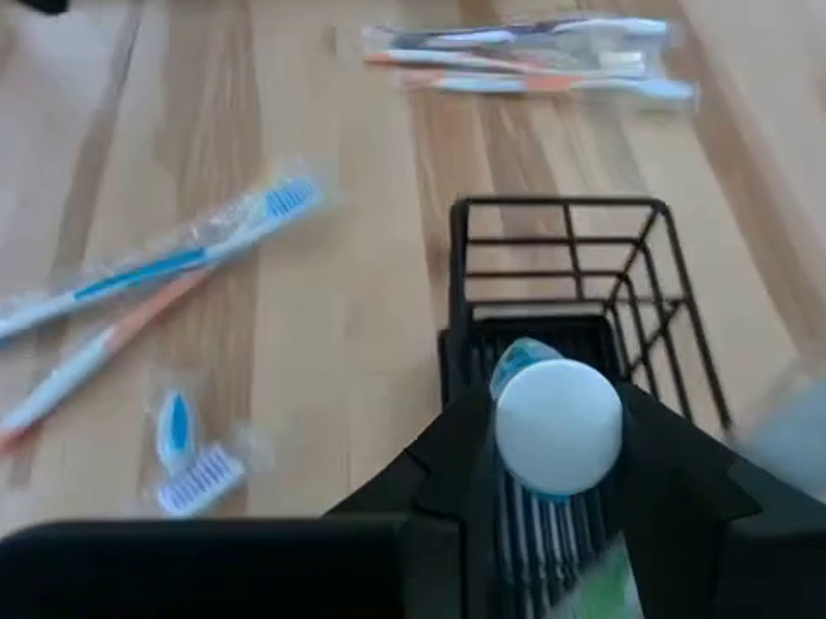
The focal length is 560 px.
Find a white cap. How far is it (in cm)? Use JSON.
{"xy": [559, 406], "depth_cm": 9.6}
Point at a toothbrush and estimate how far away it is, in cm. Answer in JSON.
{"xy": [287, 197], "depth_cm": 28.5}
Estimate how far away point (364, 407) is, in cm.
25.7
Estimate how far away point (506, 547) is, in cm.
21.8
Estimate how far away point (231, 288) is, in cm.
28.5
